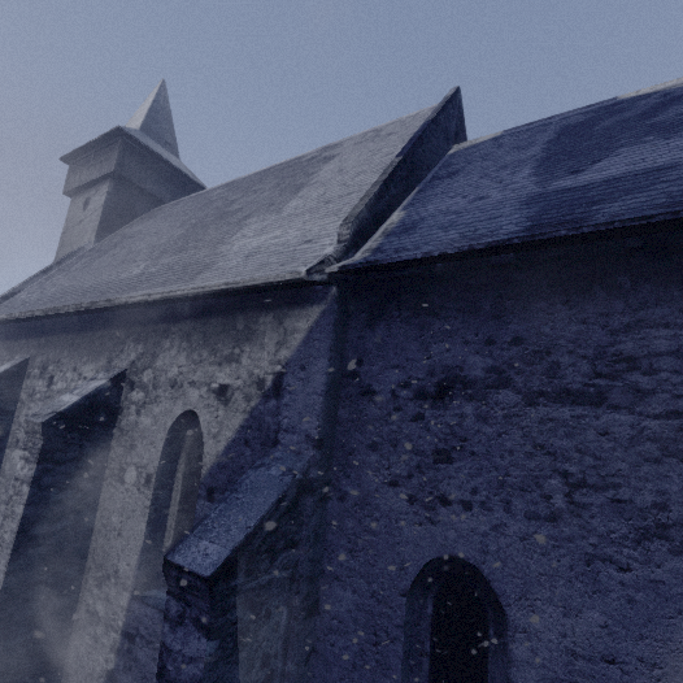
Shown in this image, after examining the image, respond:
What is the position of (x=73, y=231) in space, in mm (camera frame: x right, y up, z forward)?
(-10578, 4321, 16425)

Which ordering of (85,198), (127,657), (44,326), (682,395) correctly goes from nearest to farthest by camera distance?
1. (682,395)
2. (127,657)
3. (44,326)
4. (85,198)

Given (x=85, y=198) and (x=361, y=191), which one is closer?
(x=361, y=191)

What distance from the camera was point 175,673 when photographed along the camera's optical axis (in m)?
3.66

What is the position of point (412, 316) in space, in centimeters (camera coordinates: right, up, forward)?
(84, 30, 496)

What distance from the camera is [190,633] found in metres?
3.66

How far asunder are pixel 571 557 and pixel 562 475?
2.22 ft

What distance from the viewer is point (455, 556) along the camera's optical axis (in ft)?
13.3

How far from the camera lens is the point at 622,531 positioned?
3424mm

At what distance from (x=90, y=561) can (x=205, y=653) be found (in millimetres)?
4348

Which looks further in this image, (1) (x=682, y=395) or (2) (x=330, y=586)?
(2) (x=330, y=586)

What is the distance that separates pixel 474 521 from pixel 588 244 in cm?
293

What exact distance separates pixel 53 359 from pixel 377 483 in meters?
8.12

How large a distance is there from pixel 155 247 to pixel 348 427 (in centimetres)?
796

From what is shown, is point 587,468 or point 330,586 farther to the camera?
point 330,586

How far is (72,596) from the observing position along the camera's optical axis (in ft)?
21.3

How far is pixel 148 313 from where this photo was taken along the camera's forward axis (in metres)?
7.45

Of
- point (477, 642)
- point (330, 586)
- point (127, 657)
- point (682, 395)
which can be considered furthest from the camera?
point (127, 657)

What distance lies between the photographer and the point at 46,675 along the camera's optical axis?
242 inches

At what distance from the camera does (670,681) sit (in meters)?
3.06

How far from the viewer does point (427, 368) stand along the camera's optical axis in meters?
4.69

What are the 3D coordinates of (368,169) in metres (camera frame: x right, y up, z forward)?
(0.51, 3.31, 8.09)

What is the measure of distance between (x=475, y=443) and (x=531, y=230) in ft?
7.29
